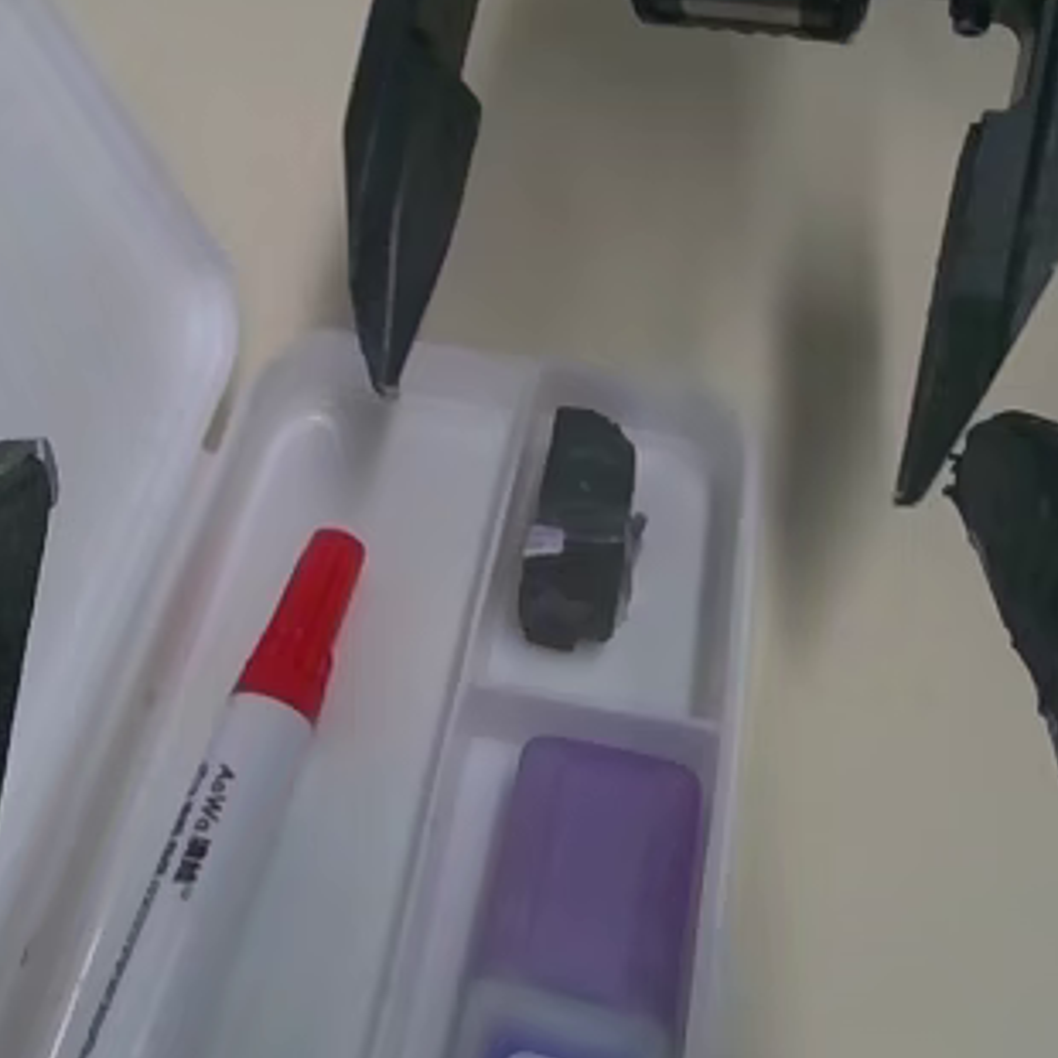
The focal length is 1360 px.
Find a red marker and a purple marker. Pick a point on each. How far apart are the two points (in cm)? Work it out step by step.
Red marker: pixel (141, 1039), depth ≈ 16.9 cm
Purple marker: pixel (575, 994), depth ≈ 16.5 cm
Offset across the image ≈ 5.5 cm
Depth offset = 16.9 − 16.5 = 0.4 cm
Straight-line distance = √(offset across the image² + depth offset²) = √(5.5² + 0.4²) = 5.5 cm
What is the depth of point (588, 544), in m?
0.21
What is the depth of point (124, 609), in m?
0.21
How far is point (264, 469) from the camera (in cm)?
23.7
